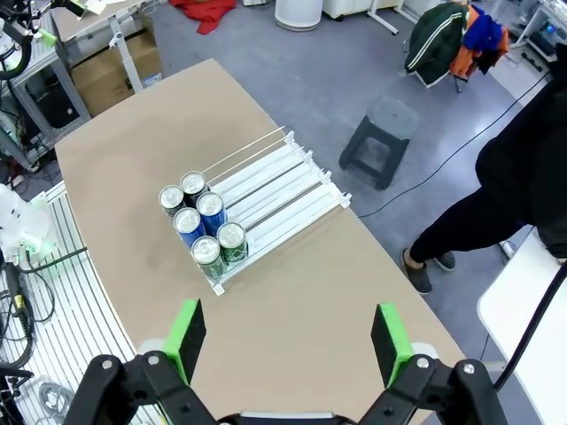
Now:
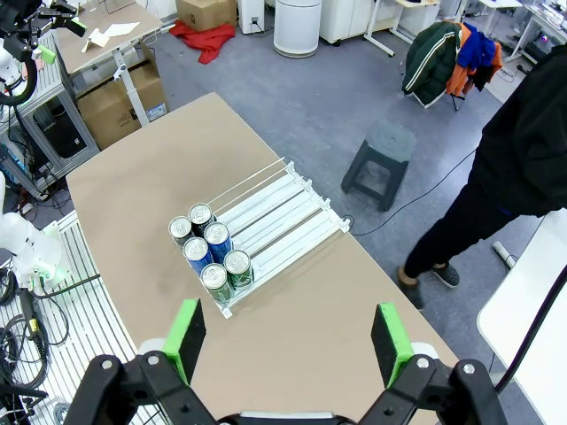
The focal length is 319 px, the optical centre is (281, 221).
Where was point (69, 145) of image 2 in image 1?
[62, 115]
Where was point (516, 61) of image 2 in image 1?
[520, 48]
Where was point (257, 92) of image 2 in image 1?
[256, 64]
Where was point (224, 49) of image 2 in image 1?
[224, 20]
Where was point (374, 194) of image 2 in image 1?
[372, 171]
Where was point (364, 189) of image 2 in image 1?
[362, 166]
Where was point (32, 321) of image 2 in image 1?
[17, 297]
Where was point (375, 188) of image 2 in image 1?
[373, 165]
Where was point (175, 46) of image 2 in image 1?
[174, 16]
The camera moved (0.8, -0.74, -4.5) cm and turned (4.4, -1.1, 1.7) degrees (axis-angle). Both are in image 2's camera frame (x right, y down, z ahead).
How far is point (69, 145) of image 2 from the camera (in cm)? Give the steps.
Same point in image 1: (62, 115)
Lens distortion: too large to triangulate
Depth by eye ~ 173.6 cm
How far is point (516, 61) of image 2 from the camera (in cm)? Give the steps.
Same point in image 1: (520, 48)
Lens distortion: too large to triangulate
Depth by eye ~ 297.4 cm
